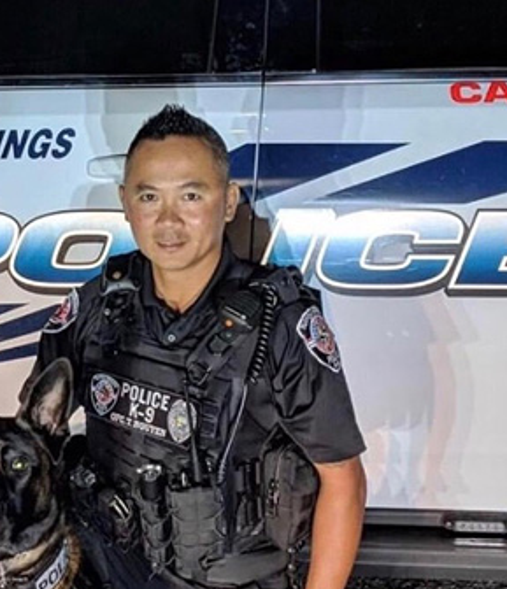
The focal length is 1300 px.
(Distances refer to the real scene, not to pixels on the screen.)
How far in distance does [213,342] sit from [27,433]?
38cm

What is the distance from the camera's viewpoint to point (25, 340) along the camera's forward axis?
293 cm

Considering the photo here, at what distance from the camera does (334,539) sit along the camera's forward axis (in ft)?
7.89

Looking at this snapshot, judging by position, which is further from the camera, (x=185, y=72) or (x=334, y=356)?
(x=185, y=72)

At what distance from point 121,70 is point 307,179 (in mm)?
517

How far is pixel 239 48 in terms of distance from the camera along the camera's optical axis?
2934 mm

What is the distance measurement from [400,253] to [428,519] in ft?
2.10

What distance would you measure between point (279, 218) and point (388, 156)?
0.27m

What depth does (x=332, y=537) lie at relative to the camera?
2.41m

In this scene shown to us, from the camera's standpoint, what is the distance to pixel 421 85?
2.88m

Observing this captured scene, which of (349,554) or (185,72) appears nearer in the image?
(349,554)

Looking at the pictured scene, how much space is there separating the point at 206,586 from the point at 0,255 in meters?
0.87

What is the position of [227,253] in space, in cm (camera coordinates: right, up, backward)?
(-5, 8, -256)

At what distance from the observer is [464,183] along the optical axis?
2.80m

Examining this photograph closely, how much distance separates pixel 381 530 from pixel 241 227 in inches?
31.0

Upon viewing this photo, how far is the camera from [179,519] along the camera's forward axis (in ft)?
8.04

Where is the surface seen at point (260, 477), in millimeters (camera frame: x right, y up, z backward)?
(14, -355, -2497)

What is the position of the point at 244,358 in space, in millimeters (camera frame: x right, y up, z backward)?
(-16, -119, -2401)

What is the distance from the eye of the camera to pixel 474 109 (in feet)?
9.31

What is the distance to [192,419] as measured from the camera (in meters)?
2.41
